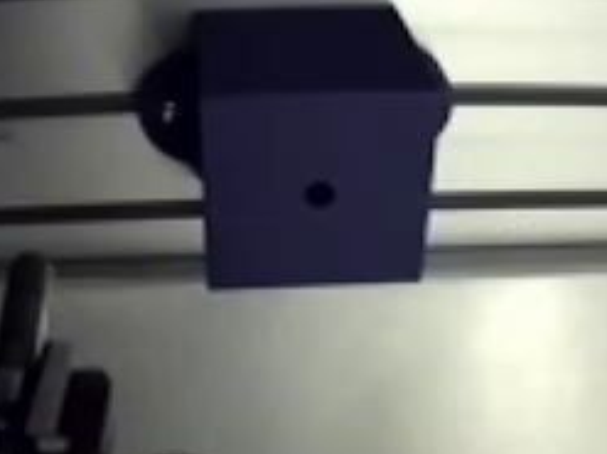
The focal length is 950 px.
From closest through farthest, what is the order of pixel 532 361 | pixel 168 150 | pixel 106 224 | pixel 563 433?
pixel 168 150 → pixel 106 224 → pixel 532 361 → pixel 563 433

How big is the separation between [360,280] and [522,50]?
116 mm

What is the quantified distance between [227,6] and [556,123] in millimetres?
143

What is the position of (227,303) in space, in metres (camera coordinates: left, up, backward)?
(0.033, -0.033, -0.405)

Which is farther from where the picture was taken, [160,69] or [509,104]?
[509,104]

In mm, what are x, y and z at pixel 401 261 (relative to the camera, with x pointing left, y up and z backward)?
(-34, -12, -322)

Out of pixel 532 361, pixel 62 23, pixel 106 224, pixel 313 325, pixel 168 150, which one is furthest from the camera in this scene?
pixel 532 361

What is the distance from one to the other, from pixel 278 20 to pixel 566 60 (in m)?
0.119

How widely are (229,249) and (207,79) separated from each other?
0.057 meters

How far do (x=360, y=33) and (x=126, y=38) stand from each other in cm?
8.6

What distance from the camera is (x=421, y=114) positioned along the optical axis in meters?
0.292

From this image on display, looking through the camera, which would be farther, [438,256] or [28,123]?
[438,256]

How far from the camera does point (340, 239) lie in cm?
31.5

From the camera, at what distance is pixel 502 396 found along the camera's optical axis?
453mm

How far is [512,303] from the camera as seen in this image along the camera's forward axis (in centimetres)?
42.1

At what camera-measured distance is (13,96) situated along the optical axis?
0.346 m

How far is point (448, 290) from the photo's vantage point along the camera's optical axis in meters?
0.414

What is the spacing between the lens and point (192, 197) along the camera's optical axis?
15.00 inches

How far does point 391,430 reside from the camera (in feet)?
1.511

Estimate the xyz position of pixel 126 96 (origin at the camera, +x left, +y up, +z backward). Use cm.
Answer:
(6.8, 5.1, -36.0)

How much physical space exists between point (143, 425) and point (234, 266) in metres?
0.160

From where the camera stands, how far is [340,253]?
317mm

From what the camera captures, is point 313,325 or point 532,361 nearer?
point 313,325
